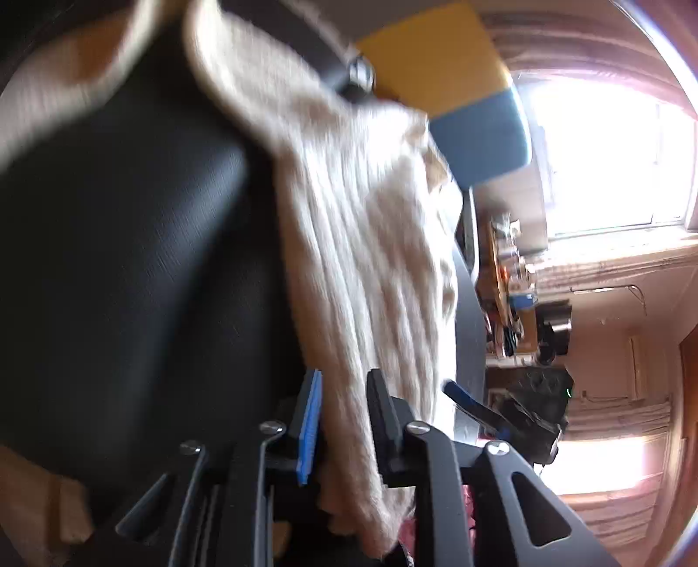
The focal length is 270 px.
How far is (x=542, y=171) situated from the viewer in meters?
1.03

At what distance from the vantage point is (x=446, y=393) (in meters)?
0.30

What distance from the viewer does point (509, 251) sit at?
1.26m

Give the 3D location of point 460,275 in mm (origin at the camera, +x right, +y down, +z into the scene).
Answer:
(281, -69, 603)

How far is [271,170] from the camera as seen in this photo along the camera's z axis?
0.579ft

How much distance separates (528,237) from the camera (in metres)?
1.42

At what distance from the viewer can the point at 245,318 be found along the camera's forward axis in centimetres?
15.2

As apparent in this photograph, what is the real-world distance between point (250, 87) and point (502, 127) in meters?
1.00

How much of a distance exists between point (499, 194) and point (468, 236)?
0.62 metres

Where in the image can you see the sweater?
[361, 244]

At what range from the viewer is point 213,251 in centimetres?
14.0

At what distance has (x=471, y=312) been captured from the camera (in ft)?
2.19

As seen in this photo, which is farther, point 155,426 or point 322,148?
point 322,148

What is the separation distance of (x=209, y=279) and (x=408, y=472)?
0.13 meters

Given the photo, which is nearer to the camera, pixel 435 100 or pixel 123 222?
pixel 123 222

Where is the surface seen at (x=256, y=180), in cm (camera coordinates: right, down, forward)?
(-6.1, -8.6, 16.6)

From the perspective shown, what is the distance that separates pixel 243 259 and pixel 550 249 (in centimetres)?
202.6

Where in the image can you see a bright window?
(611,152)

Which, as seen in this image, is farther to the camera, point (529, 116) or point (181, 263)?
point (529, 116)
